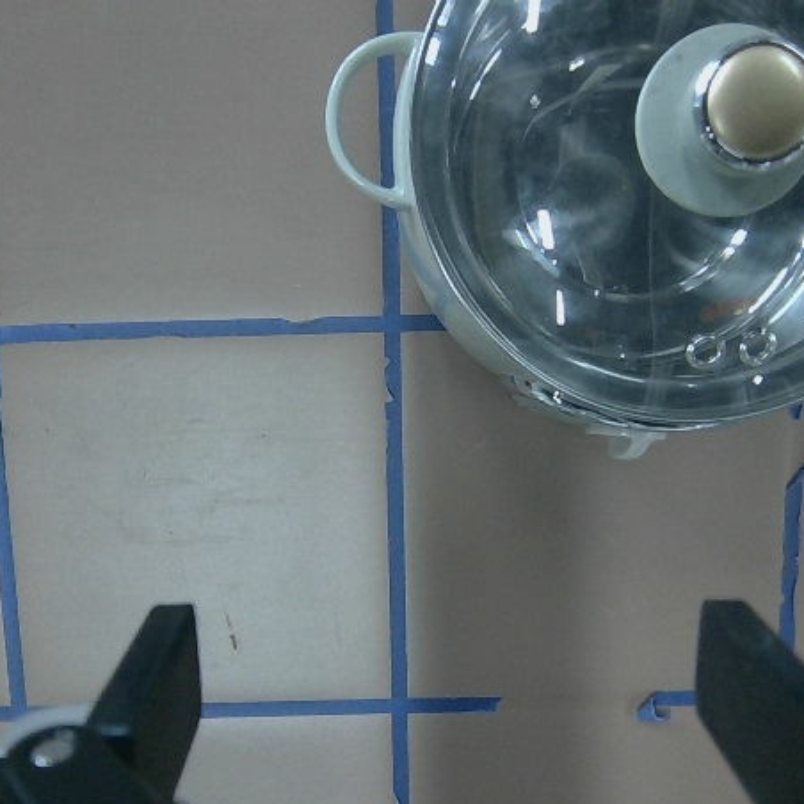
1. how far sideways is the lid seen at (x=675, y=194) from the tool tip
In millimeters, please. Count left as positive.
-92
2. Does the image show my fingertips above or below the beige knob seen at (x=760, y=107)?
below
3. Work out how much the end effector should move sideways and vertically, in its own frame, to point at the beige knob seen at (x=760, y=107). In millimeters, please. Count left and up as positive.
(-111, 118)
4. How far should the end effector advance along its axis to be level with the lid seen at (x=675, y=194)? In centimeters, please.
17
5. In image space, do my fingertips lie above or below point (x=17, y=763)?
above
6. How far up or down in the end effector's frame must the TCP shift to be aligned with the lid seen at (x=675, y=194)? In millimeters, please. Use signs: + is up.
90
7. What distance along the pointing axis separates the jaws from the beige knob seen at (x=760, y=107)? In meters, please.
0.15
